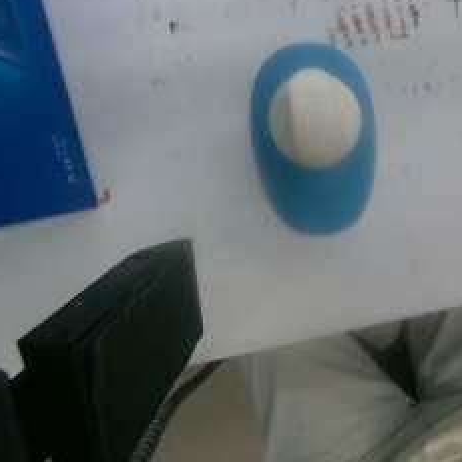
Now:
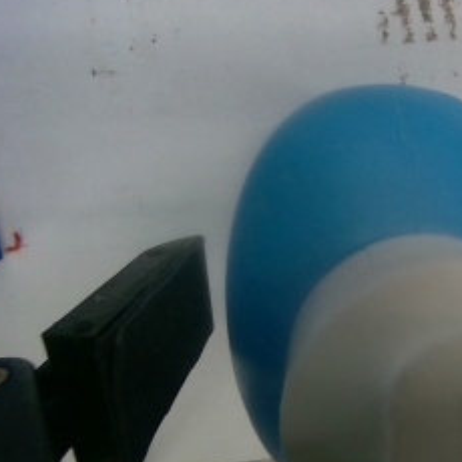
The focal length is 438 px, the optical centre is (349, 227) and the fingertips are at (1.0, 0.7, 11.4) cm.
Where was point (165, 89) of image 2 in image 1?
[197, 89]
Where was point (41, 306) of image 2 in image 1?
[123, 245]
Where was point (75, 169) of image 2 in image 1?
[143, 144]
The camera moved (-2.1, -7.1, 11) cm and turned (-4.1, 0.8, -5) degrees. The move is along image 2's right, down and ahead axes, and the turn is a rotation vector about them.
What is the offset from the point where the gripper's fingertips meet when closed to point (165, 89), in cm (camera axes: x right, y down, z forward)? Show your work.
In image 1: (197, 89)
Lens distortion: small
With the camera's turn undone = (197, 89) rotated by (4.1, -0.8, 5) degrees = (200, 39)
Shift in y = 39 - 89 = -50 px
Pixels from centre = 39 - 227 = -188 px
Depth = (focal length * move down - pixels from centre * move ahead) / shift = (438 * (-7.1) - (-188) * 11) / (-50) = (-3109.8 - (-2068)) / (-50) = -1041.8 / (-50) = 20.8 cm
Right of the camera = (x - centre x) * depth / focal length = (165 - 349) * 20.8 / 438 = -8.7 cm
Down from the camera = (y - centre y) * depth / focal length = (89 - 227) * 20.8 / 438 = -6.6 cm
From the fingertips = (right, down, depth) - fingertips = (-8.7, -6.6, 20.8) - (1.0, 0.7, 11.4) = (-9.7, -7.3, 9.4) cm
Between the fingers? no
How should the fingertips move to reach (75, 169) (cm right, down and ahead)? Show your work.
In image 1: (143, 144)
Lens distortion: small
With the camera's turn undone = (143, 144) rotated by (4.1, -0.8, 5) degrees = (141, 92)
Shift in y = 92 - 169 = -77 px
Pixels from centre = 92 - 227 = -135 px
Depth = (focal length * move down - pixels from centre * move ahead) / shift = (438 * (-7.1) - (-135) * 11) / (-77) = (-3109.8 - (-1485)) / (-77) = -1624.8 / (-77) = 21.1 cm
Right of the camera = (x - centre x) * depth / focal length = (75 - 349) * 21.1 / 438 = -13.2 cm
Down from the camera = (y - centre y) * depth / focal length = (169 - 227) * 21.1 / 438 = -2.8 cm
From the fingertips = (right, down, depth) - fingertips = (-13.2, -2.8, 21.1) - (1.0, 0.7, 11.4) = (-14.2, -3.5, 9.7) cm
Between the fingers? no
